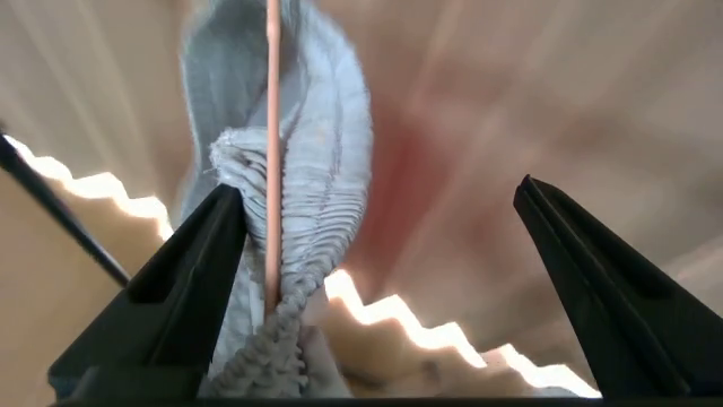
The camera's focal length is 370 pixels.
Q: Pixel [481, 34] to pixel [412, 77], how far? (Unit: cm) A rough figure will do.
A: 10
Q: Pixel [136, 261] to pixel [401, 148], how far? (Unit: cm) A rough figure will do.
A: 88
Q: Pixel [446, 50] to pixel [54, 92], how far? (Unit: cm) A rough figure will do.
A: 71
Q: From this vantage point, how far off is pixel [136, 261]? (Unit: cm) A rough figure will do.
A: 104
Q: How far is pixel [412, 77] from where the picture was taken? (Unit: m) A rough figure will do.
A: 0.46
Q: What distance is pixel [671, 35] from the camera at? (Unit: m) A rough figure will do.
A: 0.36
